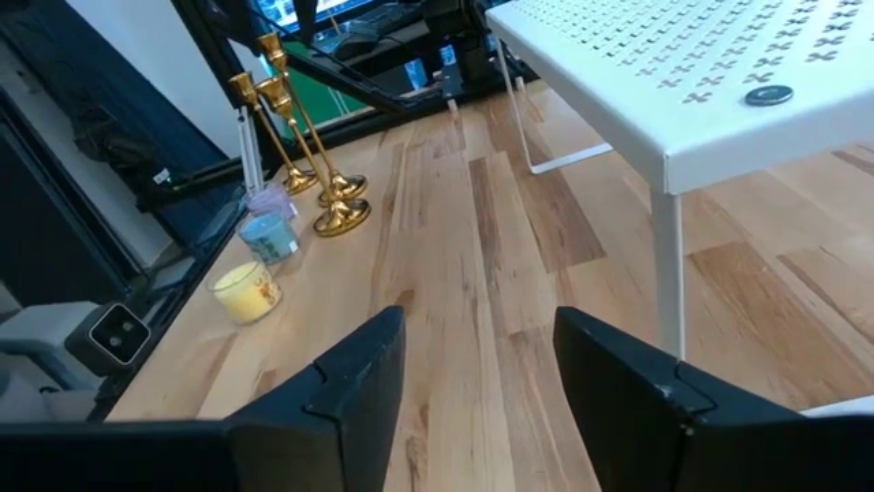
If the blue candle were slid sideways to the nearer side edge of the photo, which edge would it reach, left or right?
left
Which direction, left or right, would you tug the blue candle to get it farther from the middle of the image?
left
